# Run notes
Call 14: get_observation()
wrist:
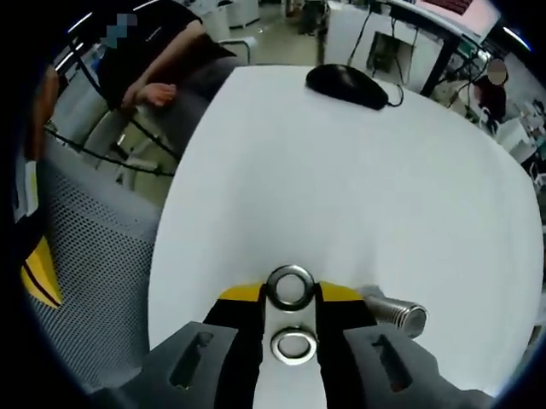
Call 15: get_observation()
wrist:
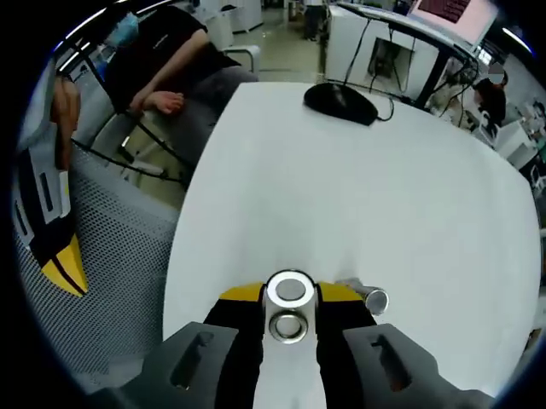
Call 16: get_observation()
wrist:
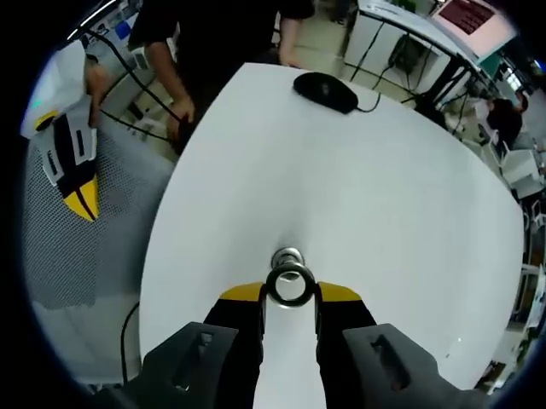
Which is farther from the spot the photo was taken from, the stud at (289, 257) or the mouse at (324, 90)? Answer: the mouse
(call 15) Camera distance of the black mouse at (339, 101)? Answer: ~225 mm
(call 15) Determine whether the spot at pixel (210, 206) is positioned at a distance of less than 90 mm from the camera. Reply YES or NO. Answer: NO
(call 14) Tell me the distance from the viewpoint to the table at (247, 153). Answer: ~169 mm
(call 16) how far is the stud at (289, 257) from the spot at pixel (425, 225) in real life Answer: ~219 mm
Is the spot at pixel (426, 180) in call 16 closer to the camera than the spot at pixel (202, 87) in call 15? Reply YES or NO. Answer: YES
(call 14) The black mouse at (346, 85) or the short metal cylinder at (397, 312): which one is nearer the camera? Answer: the short metal cylinder
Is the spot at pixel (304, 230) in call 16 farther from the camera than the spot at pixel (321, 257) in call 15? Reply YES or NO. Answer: YES
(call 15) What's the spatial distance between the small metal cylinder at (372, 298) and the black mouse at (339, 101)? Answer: ~251 mm
